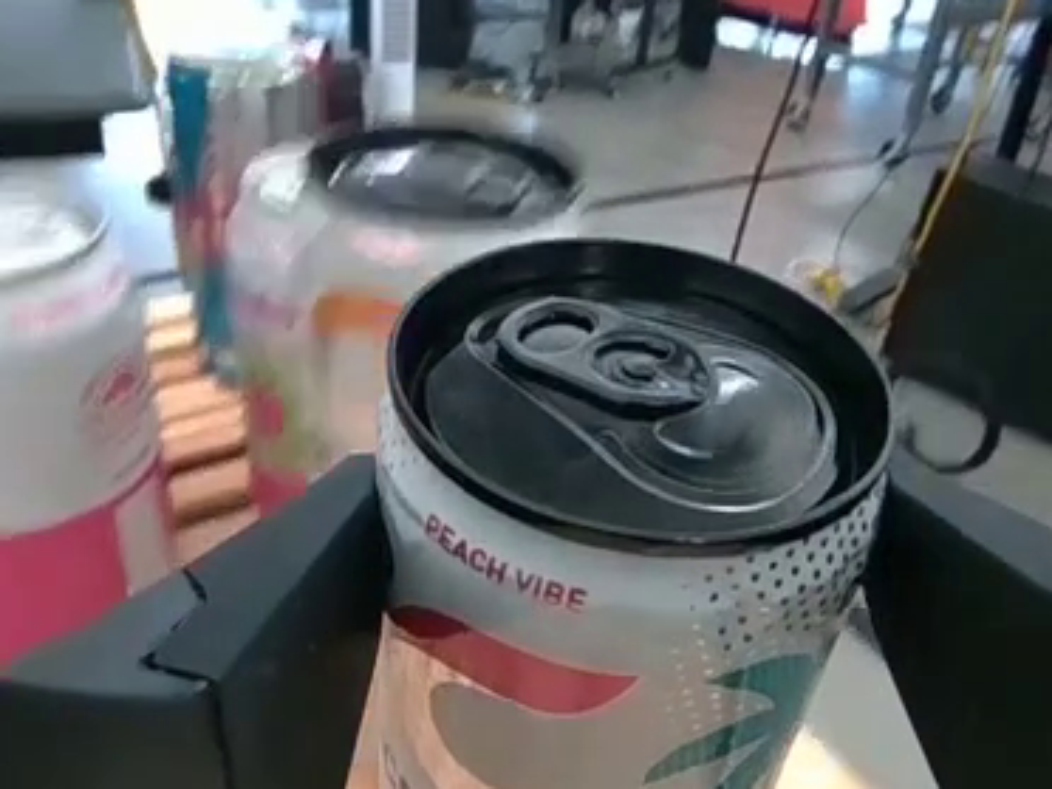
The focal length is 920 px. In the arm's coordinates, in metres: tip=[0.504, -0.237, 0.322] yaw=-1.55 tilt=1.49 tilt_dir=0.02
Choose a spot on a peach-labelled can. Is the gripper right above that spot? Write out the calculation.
Peach-labelled can: at (626, 496)
Where the gripper would land: (633, 484)
Error right in the picture: about -0.003 m
Error up in the picture: about -0.019 m
Picture right, in the arm's axes = (cos(yaw), sin(yaw)) = (cos(-1.55), sin(-1.55)) = (0.021, -1.000)
Picture up, in the arm's axes = (-sin(yaw), cos(yaw)) = (1.000, 0.021)
Move = error right * picture right + error up * picture up = -0.003 * (0.021, -1.000) + (-0.019) * (1.000, 0.021) = (-0.019, 0.003) m
New position = tip + move = (0.504, -0.237) + (-0.019, 0.003) = (0.485, -0.234) m
Distance to move = sqrt((-0.019)^2 + 0.003^2) = 0.019 m
Lined up (within 0.02 m)? 0.019 < 0.02, so yes
